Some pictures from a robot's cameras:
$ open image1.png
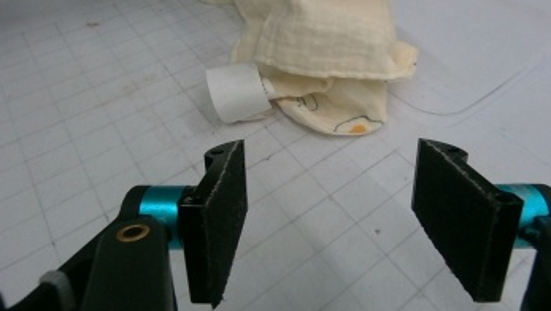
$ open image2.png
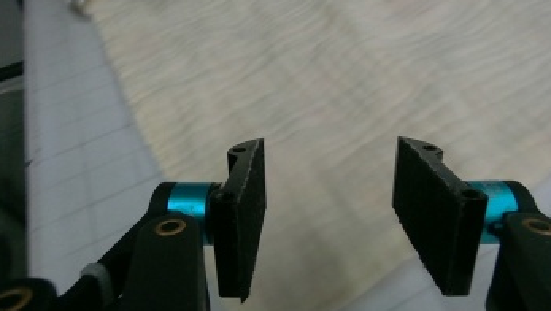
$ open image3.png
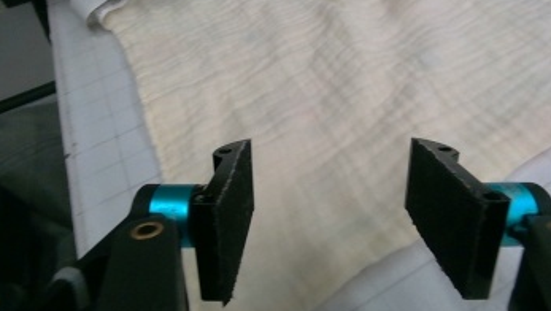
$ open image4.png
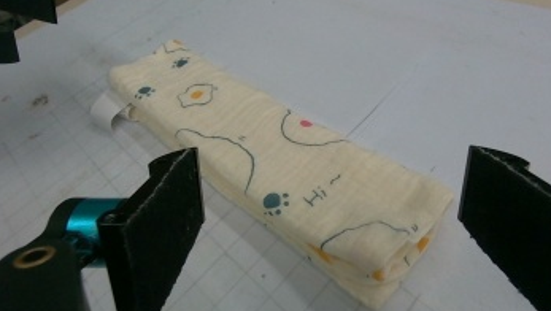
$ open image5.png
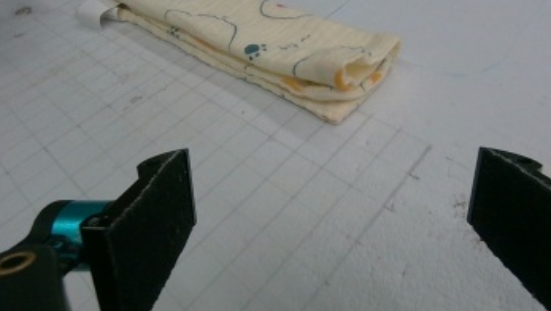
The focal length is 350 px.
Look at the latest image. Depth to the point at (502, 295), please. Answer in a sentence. It's roughly 132 millimetres from the lens.
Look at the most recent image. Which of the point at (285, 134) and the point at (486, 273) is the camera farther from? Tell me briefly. Farther: the point at (285, 134)
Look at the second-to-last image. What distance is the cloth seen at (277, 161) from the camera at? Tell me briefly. Roughly 211 millimetres from the viewpoint.
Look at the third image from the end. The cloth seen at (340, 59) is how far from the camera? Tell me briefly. 199 millimetres or so.
